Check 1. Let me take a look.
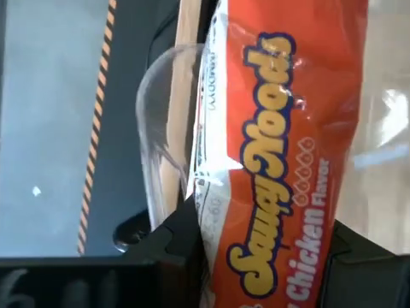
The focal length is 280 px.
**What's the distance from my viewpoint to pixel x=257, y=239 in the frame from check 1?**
Its depth is about 6.0 centimetres.

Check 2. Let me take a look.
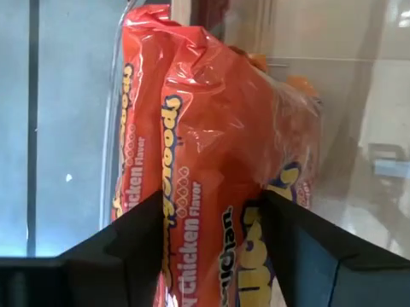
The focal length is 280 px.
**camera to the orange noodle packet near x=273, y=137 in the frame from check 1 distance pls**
5.7 centimetres from the camera.

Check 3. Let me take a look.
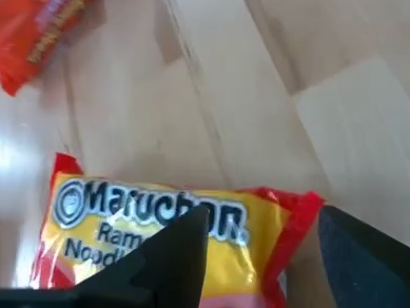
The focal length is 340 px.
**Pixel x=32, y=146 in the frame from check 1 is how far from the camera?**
About 134.4 centimetres.

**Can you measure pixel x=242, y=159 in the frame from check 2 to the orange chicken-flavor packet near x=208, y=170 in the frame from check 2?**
1.3 centimetres or so.

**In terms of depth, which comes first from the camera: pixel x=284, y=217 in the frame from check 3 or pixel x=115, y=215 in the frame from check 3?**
That's pixel x=284, y=217 in the frame from check 3.

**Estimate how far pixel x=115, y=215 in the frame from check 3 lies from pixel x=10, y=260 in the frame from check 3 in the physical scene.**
Straight line: 11.2 centimetres.

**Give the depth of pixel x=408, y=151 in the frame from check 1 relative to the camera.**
Roughly 19.8 centimetres.

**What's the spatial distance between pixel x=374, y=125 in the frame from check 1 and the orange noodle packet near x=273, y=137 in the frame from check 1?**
Just about 18.8 centimetres.

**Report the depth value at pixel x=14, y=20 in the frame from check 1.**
Maybe 132.6 centimetres.

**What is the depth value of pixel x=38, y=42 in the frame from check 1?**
That's 129.5 centimetres.

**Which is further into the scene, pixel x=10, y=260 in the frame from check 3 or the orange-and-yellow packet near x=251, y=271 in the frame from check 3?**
That's pixel x=10, y=260 in the frame from check 3.

